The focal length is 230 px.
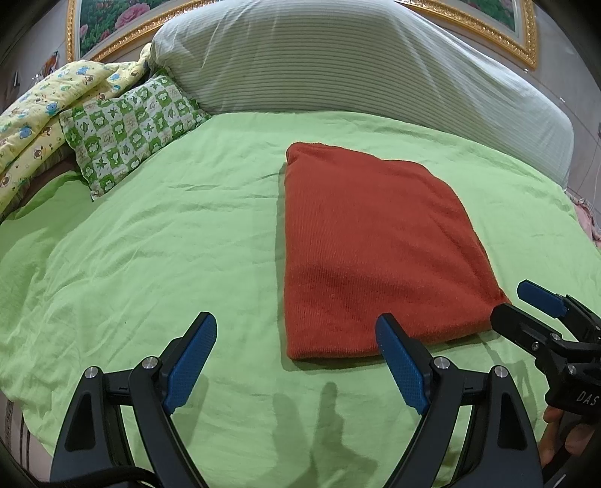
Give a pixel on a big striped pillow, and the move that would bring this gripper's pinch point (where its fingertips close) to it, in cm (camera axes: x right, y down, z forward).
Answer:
(338, 60), offset (9.4, -46.1, 25.2)

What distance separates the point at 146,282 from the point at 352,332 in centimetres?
21.3

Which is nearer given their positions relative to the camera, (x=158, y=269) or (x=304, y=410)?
(x=304, y=410)

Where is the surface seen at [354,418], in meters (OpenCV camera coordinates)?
(0.042, 0.122, 0.132)

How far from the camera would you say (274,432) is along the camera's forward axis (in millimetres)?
127

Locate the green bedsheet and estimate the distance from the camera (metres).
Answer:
(169,240), 0.257 metres

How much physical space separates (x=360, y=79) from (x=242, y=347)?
0.56 metres

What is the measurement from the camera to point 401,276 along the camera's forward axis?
0.596 feet

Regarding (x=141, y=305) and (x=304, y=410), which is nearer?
(x=304, y=410)

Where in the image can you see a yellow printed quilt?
(33, 116)

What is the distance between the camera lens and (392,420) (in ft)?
0.42

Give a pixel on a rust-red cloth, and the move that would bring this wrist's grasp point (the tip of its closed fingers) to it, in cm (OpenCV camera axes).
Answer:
[379, 255], offset (7.4, -3.1, 6.5)

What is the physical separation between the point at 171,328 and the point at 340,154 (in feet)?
1.02

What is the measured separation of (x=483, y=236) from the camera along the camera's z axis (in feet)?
0.83

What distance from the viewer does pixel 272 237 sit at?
261mm

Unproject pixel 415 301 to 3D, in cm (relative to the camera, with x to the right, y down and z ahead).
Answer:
(9.9, 4.2, 17.3)

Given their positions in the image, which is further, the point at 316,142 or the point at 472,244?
the point at 316,142

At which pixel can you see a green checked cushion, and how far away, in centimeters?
(131, 124), 37.3 centimeters

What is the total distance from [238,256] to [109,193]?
360 mm

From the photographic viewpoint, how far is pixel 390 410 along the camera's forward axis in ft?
0.44

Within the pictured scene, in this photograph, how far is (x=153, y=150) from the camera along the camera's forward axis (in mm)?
422

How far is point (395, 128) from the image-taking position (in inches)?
17.50
